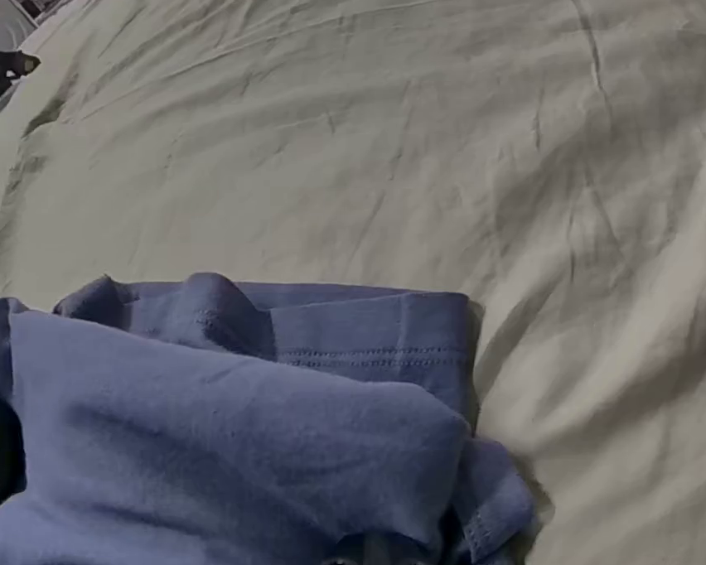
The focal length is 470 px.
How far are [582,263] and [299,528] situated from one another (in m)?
0.103

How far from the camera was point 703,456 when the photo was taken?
85 millimetres

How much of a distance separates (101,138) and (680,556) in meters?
0.357

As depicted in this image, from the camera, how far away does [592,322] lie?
11.3cm

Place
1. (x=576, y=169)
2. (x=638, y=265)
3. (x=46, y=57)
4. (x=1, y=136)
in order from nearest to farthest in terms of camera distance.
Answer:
(x=638, y=265) → (x=576, y=169) → (x=1, y=136) → (x=46, y=57)

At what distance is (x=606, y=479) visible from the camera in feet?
0.302

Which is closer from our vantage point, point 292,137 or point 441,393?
point 441,393

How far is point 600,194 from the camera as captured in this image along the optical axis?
0.132m

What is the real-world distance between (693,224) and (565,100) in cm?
6.8

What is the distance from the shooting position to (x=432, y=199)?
0.502ft

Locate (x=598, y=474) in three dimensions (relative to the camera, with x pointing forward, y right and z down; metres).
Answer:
(0.093, 0.057, 0.043)

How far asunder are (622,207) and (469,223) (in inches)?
1.89

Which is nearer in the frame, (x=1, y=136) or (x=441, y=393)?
(x=441, y=393)

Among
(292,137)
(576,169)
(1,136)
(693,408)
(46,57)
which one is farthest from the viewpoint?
(46,57)

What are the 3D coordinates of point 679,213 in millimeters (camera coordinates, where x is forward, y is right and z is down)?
(119, 97, -24)

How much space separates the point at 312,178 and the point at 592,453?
5.32 inches

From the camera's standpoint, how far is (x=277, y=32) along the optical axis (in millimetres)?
262

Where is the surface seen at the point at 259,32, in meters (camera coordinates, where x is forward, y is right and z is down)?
(0.272, -0.059, -0.159)

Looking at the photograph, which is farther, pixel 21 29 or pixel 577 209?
pixel 21 29

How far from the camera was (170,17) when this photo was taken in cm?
37.6

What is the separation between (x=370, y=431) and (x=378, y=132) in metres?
0.121

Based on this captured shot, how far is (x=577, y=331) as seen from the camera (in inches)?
4.47

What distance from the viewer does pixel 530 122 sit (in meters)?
0.156
